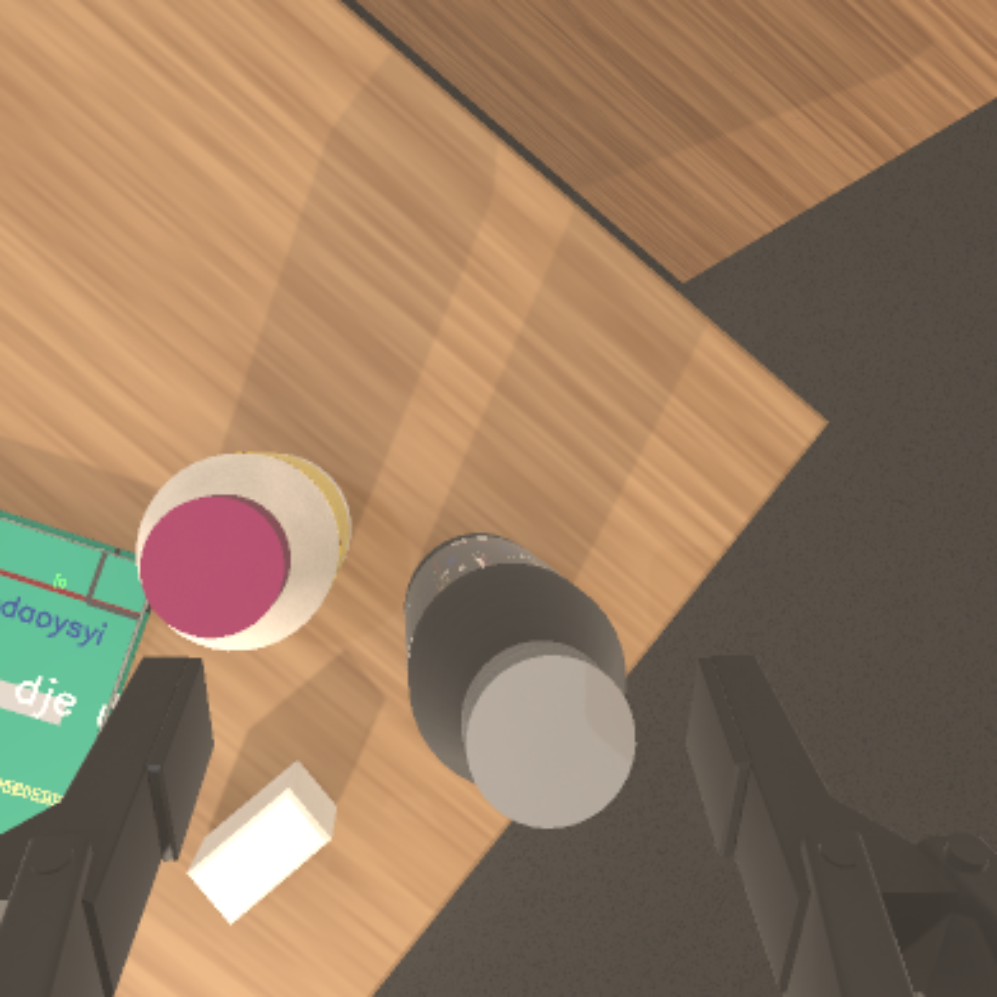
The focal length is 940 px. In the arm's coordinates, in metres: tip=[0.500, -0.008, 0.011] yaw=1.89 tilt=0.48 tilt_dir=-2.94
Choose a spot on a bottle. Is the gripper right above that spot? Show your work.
Bottle: at (531, 694)
Spot straight below the gripper: (436, 633)
Gap right in the image: about 0.015 m
Gap up in the image: about -0.004 m
Image right, in the arm's axes = (cos(yaw), sin(yaw)) = (cos(1.89), sin(1.89)) = (-0.314, 0.949)
Image up, in the arm's axes = (-sin(yaw), cos(yaw)) = (-0.949, -0.314)
Move = gap right * image right + gap up * image up = 0.015 * (-0.314, 0.949) + (-0.004) * (-0.949, -0.314) = (-0.001, 0.015) m
New position = tip + move = (0.500, -0.008) + (-0.001, 0.015) = (0.499, 0.007) m
Length of the move = sqrt((-0.001)^2 + 0.015^2) = 0.015 m
Lined up (within 0.02 m)? 0.015 < 0.02, so yes
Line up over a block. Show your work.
Block: at (263, 842)
Spot straight below the gripper: (436, 633)
Gap right in the image: about -0.046 m
Gap up in the image: about -0.074 m
Image right, in the arm's axes = (cos(yaw), sin(yaw)) = (cos(1.89), sin(1.89)) = (-0.314, 0.949)
Image up, in the arm's axes = (-sin(yaw), cos(yaw)) = (-0.949, -0.314)
Move = gap right * image right + gap up * image up = -0.046 * (-0.314, 0.949) + (-0.074) * (-0.949, -0.314) = (0.085, -0.020) m
New position = tip + move = (0.500, -0.008) + (0.085, -0.020) = (0.585, -0.028) m
Length of the move = sqrt(0.085^2 + (-0.020)^2) = 0.087 m
Lined up to begin with (within 0.02 m)? 0.087 >= 0.02, so no
